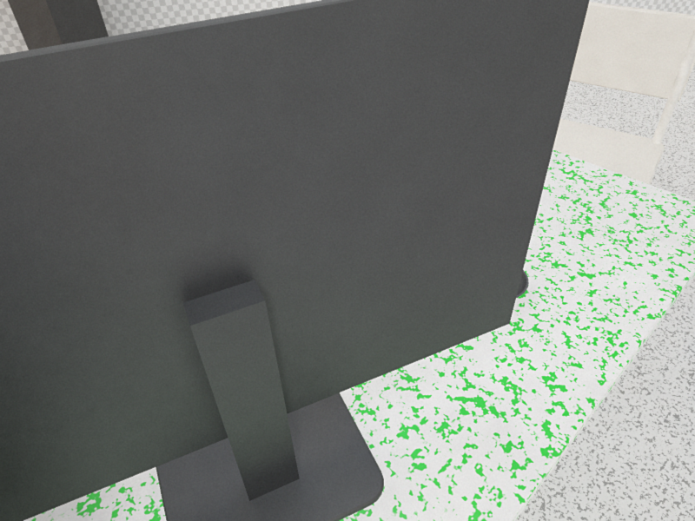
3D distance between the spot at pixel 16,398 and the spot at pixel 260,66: 289 millimetres
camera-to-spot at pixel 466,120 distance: 405 millimetres
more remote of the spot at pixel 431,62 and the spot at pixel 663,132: the spot at pixel 663,132
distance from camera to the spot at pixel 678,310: 1831 millimetres
